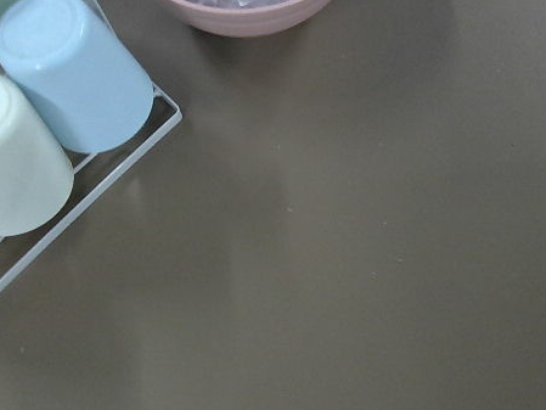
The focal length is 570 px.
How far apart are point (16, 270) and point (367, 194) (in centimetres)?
27.2

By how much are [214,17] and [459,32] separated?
0.209 metres

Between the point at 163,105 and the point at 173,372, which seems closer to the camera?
the point at 173,372

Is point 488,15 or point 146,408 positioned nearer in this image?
point 146,408

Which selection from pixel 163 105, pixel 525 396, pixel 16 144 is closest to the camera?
pixel 16 144

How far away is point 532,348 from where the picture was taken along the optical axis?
40.6cm

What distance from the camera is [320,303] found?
0.415 m

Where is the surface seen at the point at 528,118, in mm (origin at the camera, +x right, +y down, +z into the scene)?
(198, -67, 446)

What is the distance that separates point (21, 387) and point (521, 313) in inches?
14.22

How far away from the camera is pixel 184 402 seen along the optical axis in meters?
0.400

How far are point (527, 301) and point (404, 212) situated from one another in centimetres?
10.5

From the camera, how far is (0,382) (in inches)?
15.93

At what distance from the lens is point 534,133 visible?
1.454 feet

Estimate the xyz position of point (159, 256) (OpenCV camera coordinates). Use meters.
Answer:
(-0.085, 0.038, 0.425)

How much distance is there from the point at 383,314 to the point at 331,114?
15.8 cm

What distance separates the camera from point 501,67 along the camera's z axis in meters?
0.456

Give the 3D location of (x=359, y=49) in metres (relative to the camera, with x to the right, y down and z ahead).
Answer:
(0.071, -0.127, 0.462)

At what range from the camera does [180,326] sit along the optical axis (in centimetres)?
41.2

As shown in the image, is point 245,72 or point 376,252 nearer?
point 376,252

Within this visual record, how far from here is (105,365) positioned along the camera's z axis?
1.335 ft

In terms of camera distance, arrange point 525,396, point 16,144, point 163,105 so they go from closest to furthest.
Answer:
1. point 16,144
2. point 525,396
3. point 163,105

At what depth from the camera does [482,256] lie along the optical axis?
42.2cm

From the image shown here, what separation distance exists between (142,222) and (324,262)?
0.141 m
